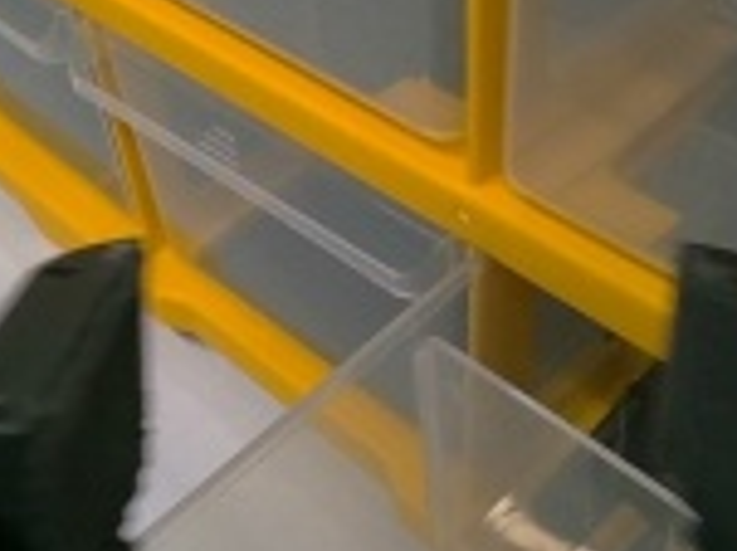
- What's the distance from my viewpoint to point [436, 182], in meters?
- I'd say 0.183 m.
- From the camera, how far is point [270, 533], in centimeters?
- It's roughly 17.9 cm from the lens.
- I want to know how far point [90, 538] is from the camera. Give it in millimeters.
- Looks like 80 mm.
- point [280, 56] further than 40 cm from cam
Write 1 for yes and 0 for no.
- 0
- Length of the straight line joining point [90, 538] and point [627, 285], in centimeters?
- Estimated: 10.4 cm.
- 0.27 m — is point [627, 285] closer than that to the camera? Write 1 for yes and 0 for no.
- 1
